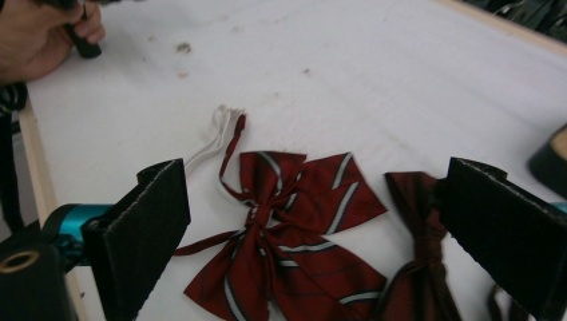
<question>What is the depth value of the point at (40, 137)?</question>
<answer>approx. 27 cm</answer>
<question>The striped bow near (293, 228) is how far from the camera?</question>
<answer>approx. 21 cm</answer>
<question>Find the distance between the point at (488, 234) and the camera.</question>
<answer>approx. 8 cm</answer>
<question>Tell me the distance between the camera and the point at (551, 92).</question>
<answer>approx. 29 cm</answer>
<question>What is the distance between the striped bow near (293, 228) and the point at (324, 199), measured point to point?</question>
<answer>approx. 3 cm</answer>
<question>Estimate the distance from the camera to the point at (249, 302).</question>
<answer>approx. 18 cm</answer>
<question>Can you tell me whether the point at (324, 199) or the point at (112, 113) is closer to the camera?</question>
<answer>the point at (324, 199)</answer>
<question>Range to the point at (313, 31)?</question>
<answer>approx. 37 cm</answer>
